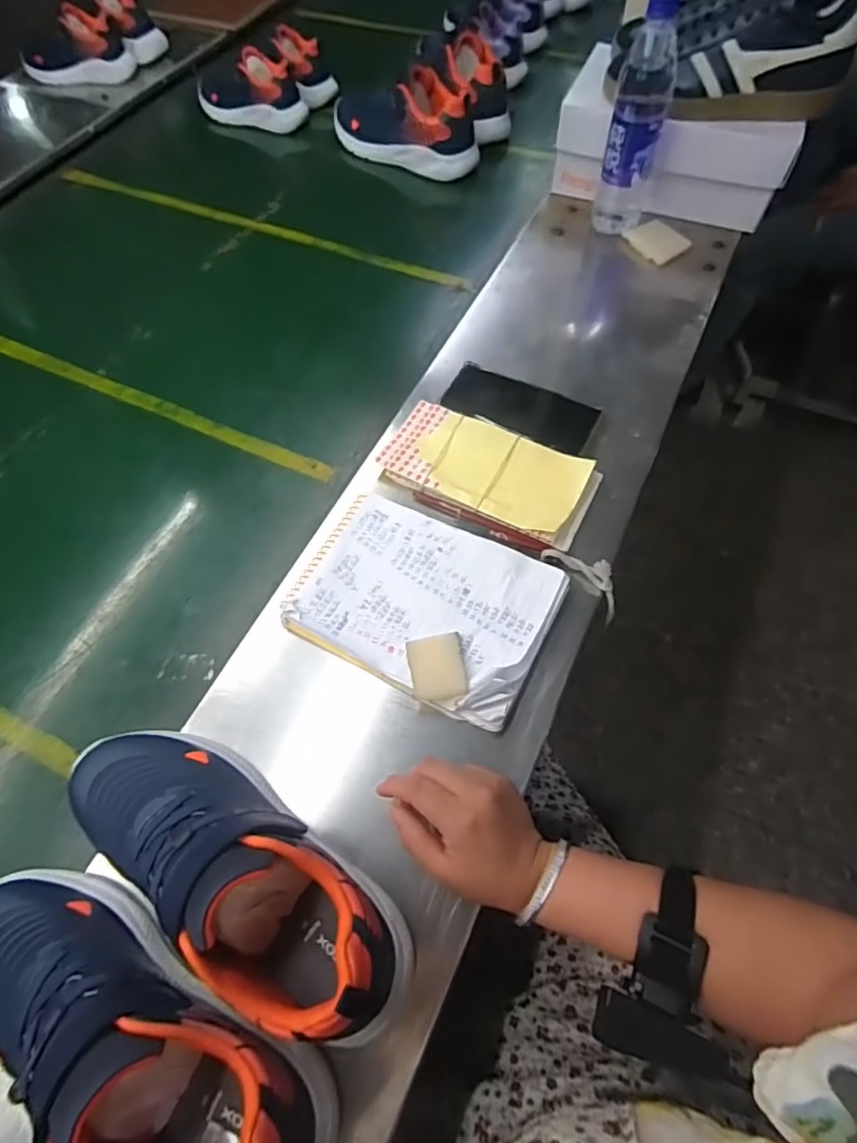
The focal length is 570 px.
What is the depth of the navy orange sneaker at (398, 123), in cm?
86.5
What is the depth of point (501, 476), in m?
0.549
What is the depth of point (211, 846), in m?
0.310
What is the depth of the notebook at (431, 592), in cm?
49.0
